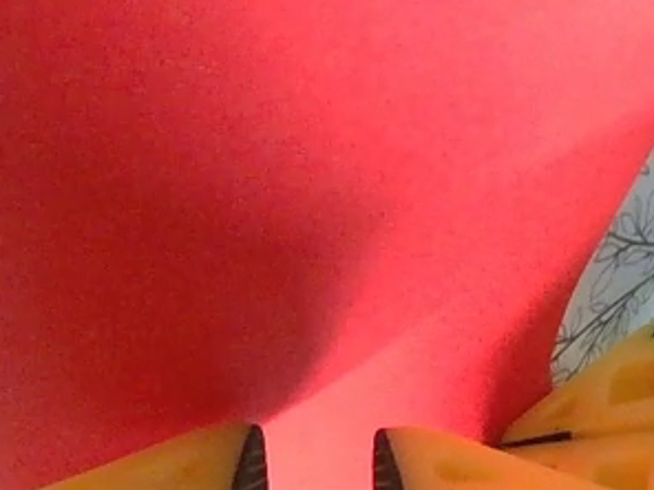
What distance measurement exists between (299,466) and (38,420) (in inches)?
1.64

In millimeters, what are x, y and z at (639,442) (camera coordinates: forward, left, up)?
(142, -50, -31)

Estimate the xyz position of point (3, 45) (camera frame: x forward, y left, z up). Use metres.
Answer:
(0.079, 0.031, 0.019)

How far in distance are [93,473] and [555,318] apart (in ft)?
0.331

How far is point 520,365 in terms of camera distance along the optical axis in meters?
0.156

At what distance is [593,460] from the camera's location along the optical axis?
0.145 meters

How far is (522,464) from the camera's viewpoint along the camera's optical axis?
8.1cm

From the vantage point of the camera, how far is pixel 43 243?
8.9cm

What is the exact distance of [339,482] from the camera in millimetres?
135

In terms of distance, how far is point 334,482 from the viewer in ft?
0.443

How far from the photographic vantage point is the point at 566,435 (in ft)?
0.506

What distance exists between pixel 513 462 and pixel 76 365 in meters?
0.048

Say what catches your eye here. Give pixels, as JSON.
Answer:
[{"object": "sheet", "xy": [252, 16]}]

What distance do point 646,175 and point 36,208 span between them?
0.399 feet

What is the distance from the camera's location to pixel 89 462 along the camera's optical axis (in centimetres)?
10.5
